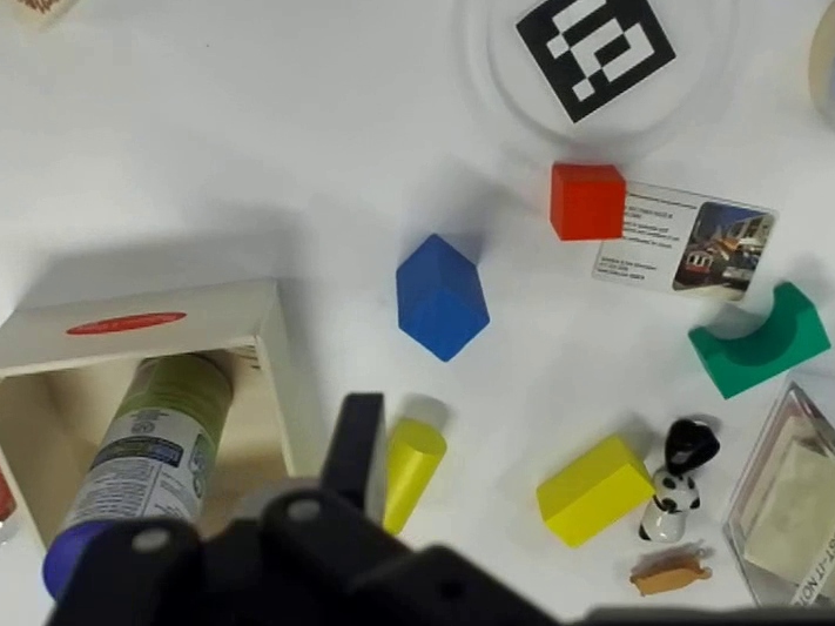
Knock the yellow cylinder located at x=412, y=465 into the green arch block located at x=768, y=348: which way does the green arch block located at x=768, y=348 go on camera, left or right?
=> Right.
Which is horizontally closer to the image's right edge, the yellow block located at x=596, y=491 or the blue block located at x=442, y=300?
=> The yellow block.
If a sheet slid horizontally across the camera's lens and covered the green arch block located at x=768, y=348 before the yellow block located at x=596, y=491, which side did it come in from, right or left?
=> Right.
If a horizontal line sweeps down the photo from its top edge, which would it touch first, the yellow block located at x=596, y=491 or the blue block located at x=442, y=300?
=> The blue block.
